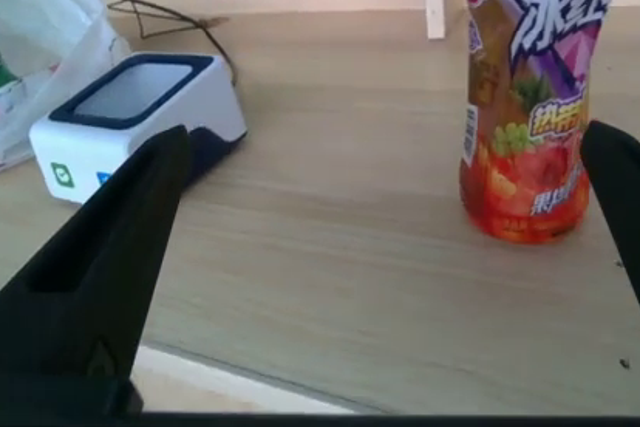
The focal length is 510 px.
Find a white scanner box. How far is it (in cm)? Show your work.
Location: (163, 90)
Opposite edges: (38, 159), (235, 96)
Apparent size = sqrt((235 - 38)**2 + (159 - 96)**2) = 207 px
True size ~ 13.4 cm
Distance = focal length * true size / apparent size = 510 * 13.4 / 207 = 33.0 cm
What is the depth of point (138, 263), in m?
0.091
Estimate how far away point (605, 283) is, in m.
0.218
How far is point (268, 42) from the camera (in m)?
0.596
